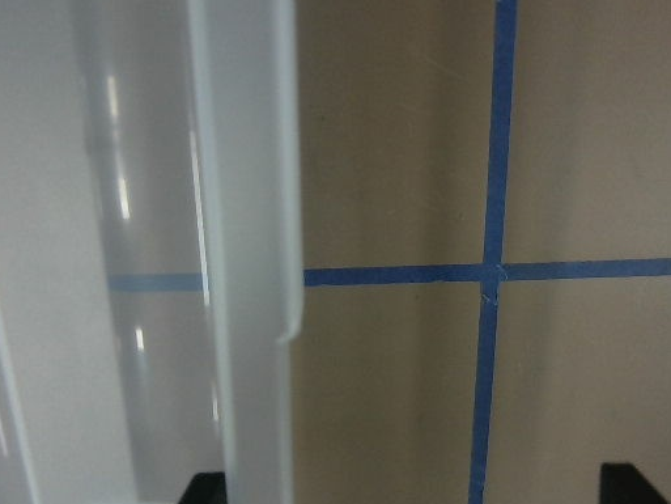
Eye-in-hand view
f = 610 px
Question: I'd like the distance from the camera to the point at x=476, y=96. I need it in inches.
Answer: Around 11.5 inches.

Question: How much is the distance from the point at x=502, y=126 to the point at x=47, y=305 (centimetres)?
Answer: ~25.2 centimetres

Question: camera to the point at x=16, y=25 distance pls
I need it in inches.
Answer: I'd estimate 11.0 inches.

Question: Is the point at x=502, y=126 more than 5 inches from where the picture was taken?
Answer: Yes.

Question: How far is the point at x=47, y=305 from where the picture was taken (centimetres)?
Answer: Looks like 32.7 centimetres.

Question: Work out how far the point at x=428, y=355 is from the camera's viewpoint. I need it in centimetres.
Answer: I'd estimate 34.0 centimetres.

